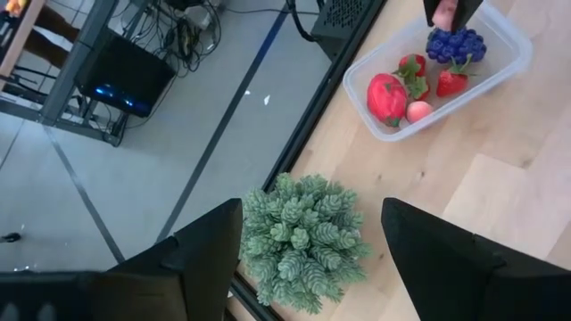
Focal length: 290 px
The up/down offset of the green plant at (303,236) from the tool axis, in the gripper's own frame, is 9.9 cm down.
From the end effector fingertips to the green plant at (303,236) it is 16.5 cm.
